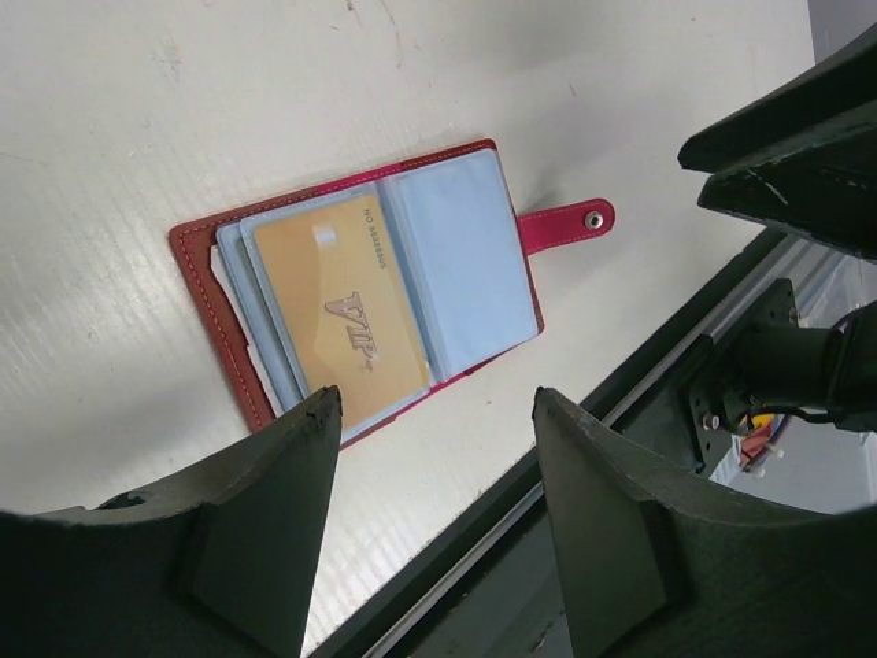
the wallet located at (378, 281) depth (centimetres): 22.0
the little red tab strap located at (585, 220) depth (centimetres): 28.7
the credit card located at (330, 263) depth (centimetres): 20.6
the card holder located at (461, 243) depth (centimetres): 24.6
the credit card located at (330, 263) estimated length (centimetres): 8.5
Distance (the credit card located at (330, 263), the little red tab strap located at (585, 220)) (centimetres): 14.8
